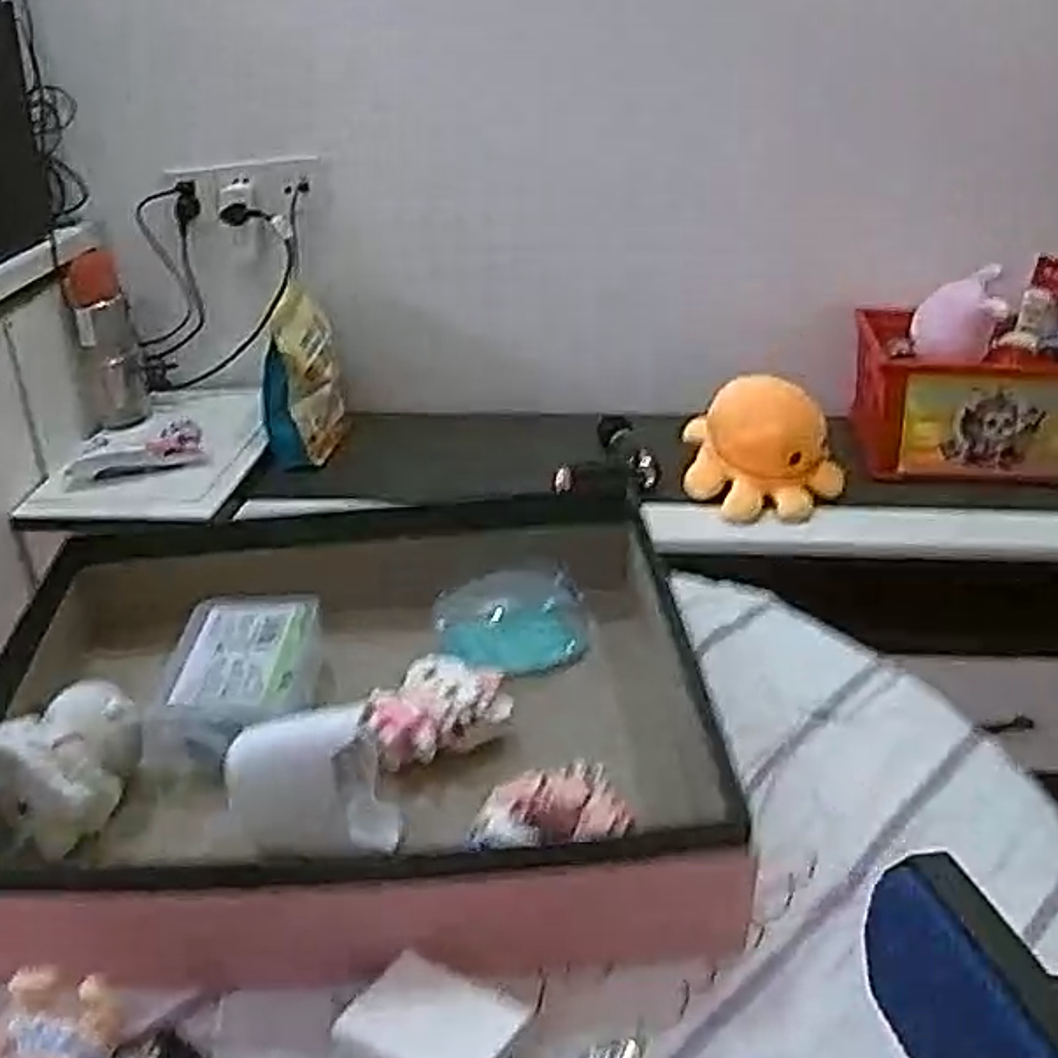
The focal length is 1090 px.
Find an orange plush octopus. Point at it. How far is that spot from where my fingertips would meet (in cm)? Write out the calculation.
Where the fingertips would meet: at (417, 855), depth ≈ 12.9 cm
Orange plush octopus: at (764, 436), depth ≈ 119.6 cm
Ahead = object depth - fingertip depth = 119.6 - 12.9 = 106.7 cm
Right of the fingertips ≈ 40.8 cm
Down from the fingertips ≈ -17.6 cm
Total distance = √(ahead² + right² + down²) = √(106.7² + 40.8² + (-17.6)²) = 115.6 cm
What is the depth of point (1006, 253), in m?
1.286
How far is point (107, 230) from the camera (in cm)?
155.0
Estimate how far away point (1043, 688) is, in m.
1.151
